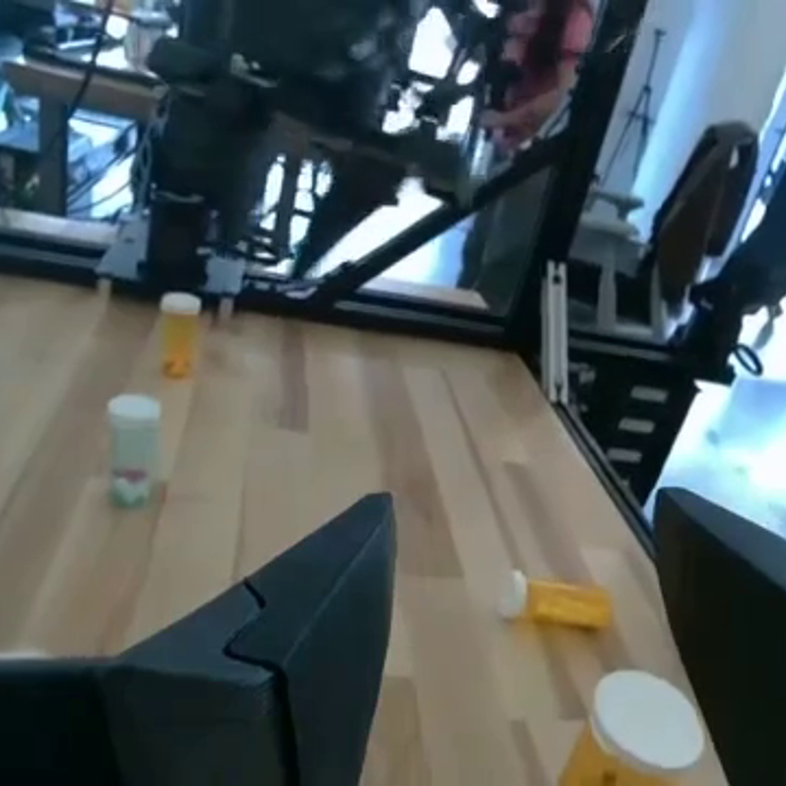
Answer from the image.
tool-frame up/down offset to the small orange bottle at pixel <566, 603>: Down 0.194 metres
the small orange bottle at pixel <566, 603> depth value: 0.408 metres
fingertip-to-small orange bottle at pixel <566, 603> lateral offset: Right 0.051 metres
